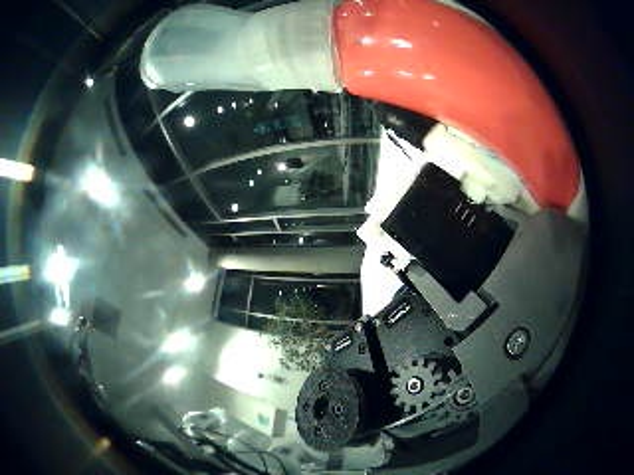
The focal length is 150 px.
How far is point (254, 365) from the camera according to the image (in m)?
2.442

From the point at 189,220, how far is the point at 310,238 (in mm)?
3374

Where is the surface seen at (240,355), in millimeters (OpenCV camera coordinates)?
(-1673, 2752, 2582)

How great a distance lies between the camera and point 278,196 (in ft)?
15.648

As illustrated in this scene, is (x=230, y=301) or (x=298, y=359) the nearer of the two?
(x=298, y=359)

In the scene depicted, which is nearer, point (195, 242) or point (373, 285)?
point (373, 285)

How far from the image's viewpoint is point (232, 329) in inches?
119.65

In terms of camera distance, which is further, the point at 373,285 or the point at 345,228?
the point at 345,228

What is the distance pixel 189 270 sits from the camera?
2.862 m

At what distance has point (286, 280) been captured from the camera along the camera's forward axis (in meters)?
4.032

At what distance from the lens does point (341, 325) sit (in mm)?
3454

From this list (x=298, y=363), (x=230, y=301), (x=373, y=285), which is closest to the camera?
(x=373, y=285)

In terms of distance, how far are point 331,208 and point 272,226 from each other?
1334 mm

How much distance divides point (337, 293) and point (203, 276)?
363.7 cm

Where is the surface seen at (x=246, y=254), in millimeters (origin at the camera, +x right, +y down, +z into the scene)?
(-1575, 472, 3302)

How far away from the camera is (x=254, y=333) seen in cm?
299.5

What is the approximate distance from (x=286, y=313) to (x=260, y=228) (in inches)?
71.92

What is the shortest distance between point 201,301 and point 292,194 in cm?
405.2

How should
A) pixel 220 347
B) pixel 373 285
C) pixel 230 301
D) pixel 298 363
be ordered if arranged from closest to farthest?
1. pixel 373 285
2. pixel 298 363
3. pixel 220 347
4. pixel 230 301

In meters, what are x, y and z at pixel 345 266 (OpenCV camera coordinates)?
(0.632, 0.657, 3.000)

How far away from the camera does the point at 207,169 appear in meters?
2.026

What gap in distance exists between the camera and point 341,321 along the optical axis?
3.441 metres

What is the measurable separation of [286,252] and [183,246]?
2468 mm
